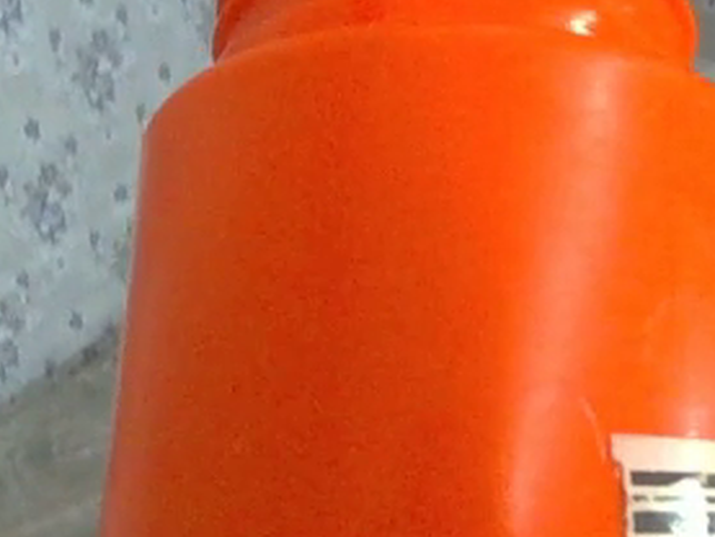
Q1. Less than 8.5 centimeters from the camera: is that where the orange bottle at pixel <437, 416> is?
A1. Yes.

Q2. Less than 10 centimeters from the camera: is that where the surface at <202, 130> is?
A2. Yes.

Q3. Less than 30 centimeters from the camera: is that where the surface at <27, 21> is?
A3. No.

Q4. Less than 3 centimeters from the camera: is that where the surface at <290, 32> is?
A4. No.

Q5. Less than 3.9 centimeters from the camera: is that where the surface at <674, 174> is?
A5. No.

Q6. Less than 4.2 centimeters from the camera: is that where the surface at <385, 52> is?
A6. No.

